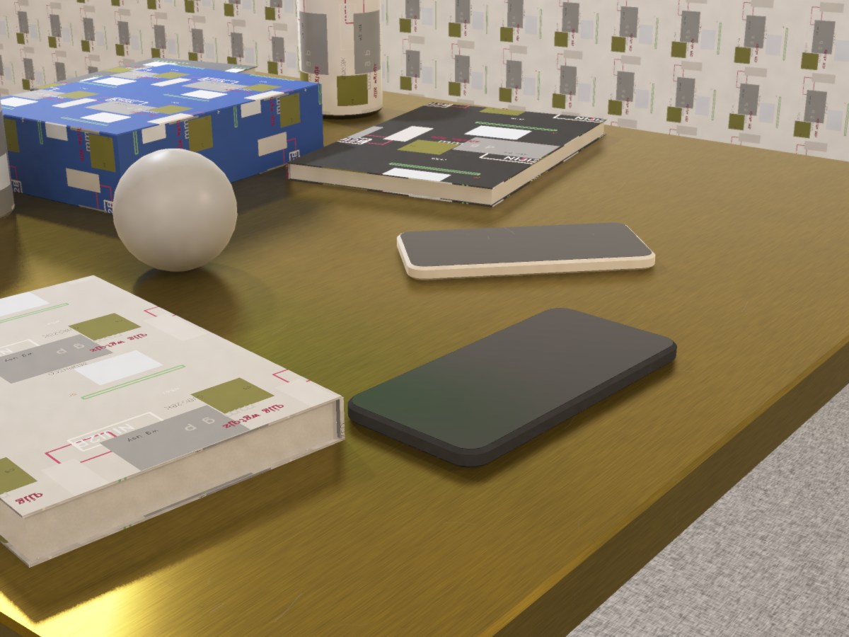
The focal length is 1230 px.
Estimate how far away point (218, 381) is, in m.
0.517
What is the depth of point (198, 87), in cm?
93.9
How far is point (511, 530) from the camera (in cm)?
44.4
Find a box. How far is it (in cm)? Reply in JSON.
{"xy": [151, 115], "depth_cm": 84.4}
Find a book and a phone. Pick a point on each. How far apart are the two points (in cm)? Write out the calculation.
Book: at (133, 415), depth ≈ 48.6 cm
Phone: at (522, 251), depth ≈ 71.6 cm
Gap across the image ≈ 18.9 cm
Depth gap = 71.6 - 48.6 = 23.0 cm
Distance = sqrt(gap across the image^2 + depth gap^2) = sqrt(18.9^2 + 23.0^2) = 29.8 cm
